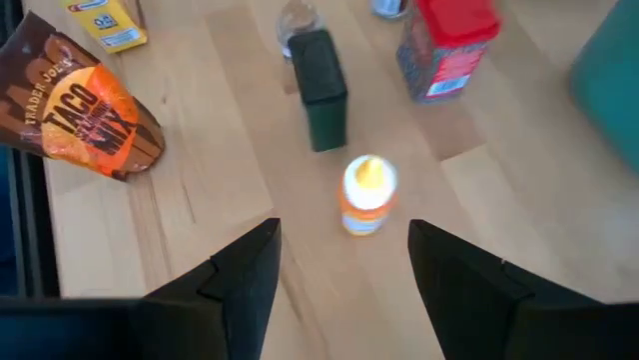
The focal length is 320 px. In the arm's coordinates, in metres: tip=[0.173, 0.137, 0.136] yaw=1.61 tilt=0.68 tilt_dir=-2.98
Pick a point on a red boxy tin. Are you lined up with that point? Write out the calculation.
Red boxy tin: pixel (446, 45)
Spot straight below the gripper: (350, 261)
Offset right in the image ≈ 0.069 m
Offset up in the image ≈ 0.137 m
Image right, in the arm's axes = (cos(yaw), sin(yaw)) = (cos(1.61), sin(1.61)) = (-0.039, 0.999)
Image up, in the arm's axes = (-sin(yaw), cos(yaw)) = (-0.999, -0.039)
Move = offset right × image right + offset up × image up = 0.069 × (-0.039, 0.999) + 0.137 × (-0.999, -0.039) = (-0.140, 0.064) m
Goal = tip + move = (0.173, 0.137) + (-0.140, 0.064) = (0.033, 0.201) m
Distance to move = √((-0.140)² + 0.064²) = 0.154 m
Lined up (within 0.02 m)? 0.154 ≥ 0.02, so no
